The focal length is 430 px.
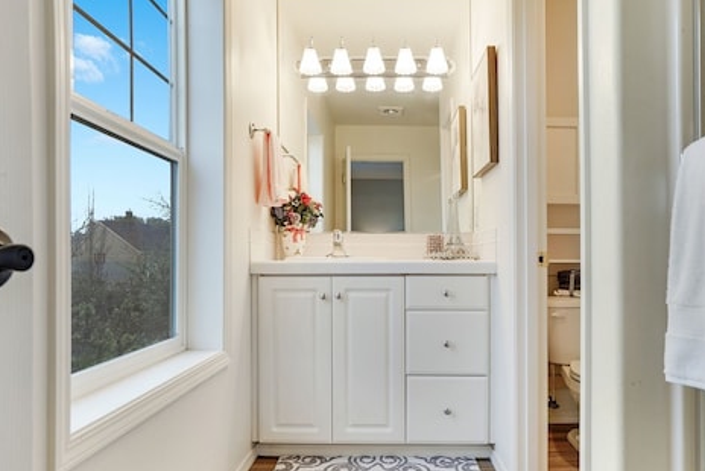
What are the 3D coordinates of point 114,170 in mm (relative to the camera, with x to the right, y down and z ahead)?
(-638, -171, 1268)

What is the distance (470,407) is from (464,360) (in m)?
0.21

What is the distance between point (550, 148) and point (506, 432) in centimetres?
150

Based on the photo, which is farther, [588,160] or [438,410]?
[438,410]

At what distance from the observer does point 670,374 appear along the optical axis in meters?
0.53

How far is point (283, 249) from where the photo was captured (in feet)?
7.96

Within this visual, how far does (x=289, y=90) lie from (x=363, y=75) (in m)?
0.45

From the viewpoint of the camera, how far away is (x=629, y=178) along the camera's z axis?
2.16ft

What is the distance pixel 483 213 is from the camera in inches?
83.4

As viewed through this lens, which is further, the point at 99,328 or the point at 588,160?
the point at 99,328

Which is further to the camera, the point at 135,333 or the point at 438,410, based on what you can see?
the point at 438,410

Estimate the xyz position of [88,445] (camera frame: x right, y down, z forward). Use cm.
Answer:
(-53, 43, 91)

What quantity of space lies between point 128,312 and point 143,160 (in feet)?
1.52

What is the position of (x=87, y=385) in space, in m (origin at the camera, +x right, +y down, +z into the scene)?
(-0.64, 0.37, 1.10)

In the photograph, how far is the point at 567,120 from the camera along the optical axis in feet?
7.44

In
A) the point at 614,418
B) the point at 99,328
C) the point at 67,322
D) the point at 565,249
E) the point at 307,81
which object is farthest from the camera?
the point at 307,81

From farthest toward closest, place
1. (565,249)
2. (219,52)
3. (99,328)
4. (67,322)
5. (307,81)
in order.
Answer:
(307,81)
(565,249)
(219,52)
(99,328)
(67,322)

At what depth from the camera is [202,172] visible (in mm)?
1687

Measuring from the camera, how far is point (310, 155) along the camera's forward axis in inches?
105

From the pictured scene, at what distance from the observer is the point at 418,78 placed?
8.61 feet

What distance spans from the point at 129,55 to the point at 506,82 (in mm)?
1299

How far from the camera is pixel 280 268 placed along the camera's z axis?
200 centimetres

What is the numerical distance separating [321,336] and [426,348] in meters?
0.48
